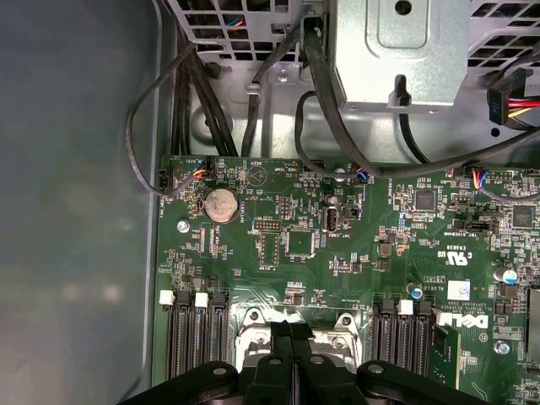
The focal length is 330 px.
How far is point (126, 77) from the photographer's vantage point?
0.541 feet

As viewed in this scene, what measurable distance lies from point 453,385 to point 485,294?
6.1cm

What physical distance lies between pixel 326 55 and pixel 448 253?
139 mm

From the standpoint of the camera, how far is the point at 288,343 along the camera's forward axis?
0.128 meters

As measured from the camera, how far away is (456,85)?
0.394 ft

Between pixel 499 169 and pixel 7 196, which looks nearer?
pixel 7 196

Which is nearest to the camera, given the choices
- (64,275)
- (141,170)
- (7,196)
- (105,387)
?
(7,196)

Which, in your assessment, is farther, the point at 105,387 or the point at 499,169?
the point at 499,169

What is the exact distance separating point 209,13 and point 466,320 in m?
0.223

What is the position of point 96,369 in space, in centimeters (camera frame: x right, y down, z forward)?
(-7.9, 7.3, 15.0)

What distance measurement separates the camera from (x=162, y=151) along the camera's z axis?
212 millimetres

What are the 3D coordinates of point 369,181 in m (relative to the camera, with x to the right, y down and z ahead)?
(0.061, -0.015, 0.202)

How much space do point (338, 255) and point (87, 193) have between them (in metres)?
0.139

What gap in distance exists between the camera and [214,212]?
20.0cm

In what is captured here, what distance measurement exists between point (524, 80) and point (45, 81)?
0.673ft

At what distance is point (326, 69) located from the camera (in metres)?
0.130

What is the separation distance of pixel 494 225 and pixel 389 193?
0.065 meters

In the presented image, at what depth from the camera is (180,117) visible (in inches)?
8.69

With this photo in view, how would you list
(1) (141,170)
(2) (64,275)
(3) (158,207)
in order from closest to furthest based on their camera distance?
(2) (64,275)
(1) (141,170)
(3) (158,207)

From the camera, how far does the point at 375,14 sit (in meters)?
0.121

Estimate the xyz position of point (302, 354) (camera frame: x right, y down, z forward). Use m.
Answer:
(0.011, 0.051, 0.116)

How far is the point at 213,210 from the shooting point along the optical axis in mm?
200

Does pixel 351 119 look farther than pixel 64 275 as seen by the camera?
Yes
